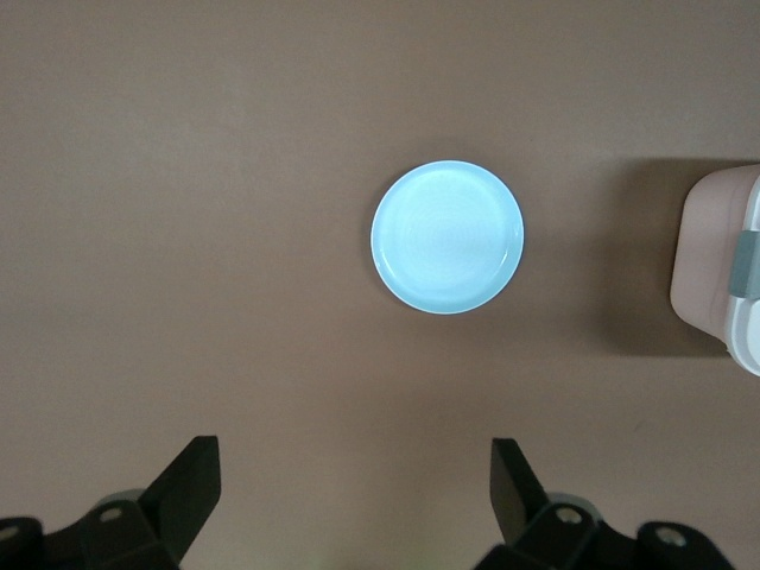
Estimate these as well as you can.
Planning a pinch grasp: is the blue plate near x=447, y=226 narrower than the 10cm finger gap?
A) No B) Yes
A)
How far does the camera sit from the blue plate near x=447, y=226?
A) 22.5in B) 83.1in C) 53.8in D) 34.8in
A)
